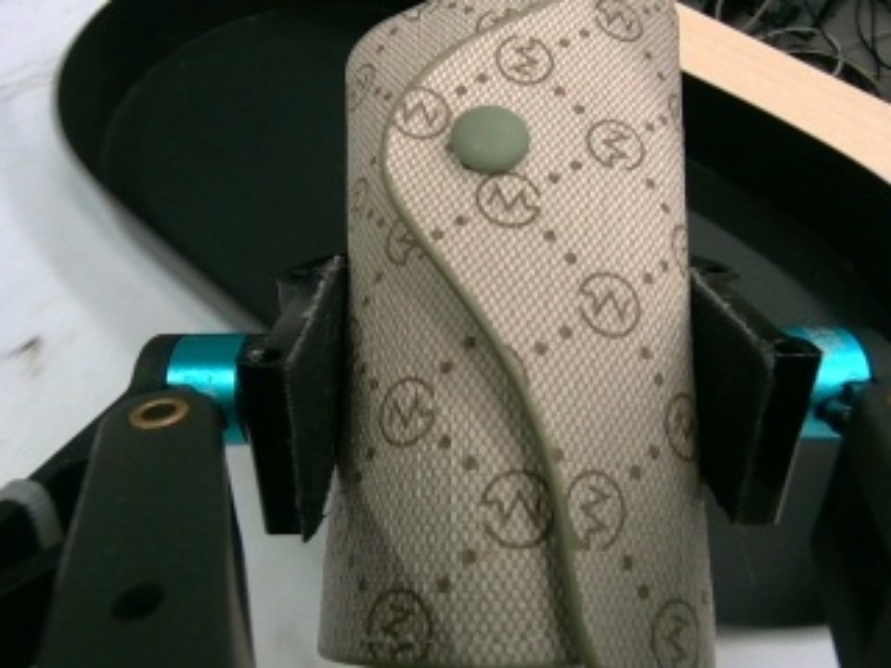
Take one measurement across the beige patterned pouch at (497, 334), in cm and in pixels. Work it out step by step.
Physical size ≈ 5.2 cm
Edges: (346, 334), (689, 334)
Apparent size = 689 - 346 = 343 px
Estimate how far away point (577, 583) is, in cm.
7.6
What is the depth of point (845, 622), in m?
0.066
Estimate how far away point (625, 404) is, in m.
0.083
